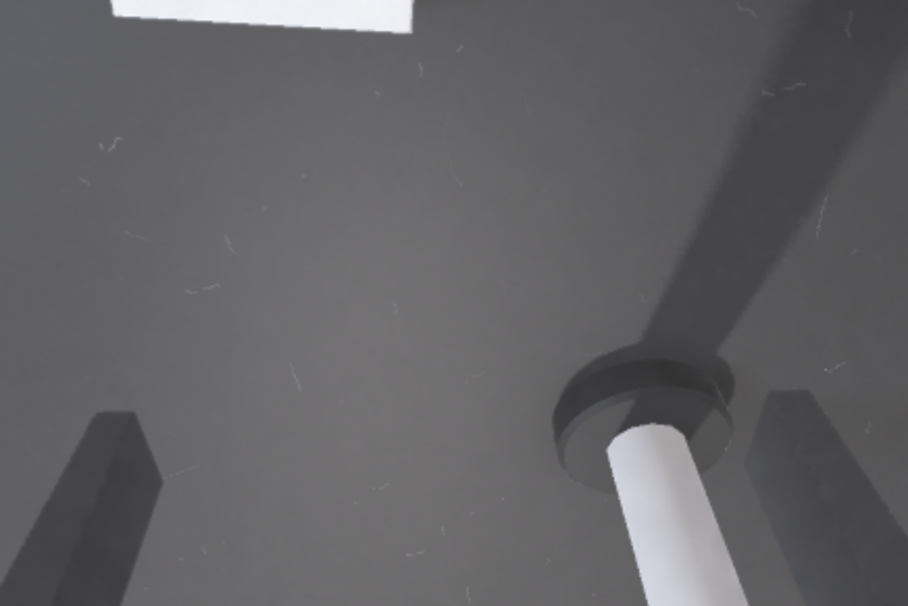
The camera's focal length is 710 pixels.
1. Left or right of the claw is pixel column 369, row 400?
Left, as far as I can tell.
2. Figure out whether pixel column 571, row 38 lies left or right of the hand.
Going by the photo, right.
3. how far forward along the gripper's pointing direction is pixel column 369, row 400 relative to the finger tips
Pixel column 369, row 400 is 6.8 inches ahead.
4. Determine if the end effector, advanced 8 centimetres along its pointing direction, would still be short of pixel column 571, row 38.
yes
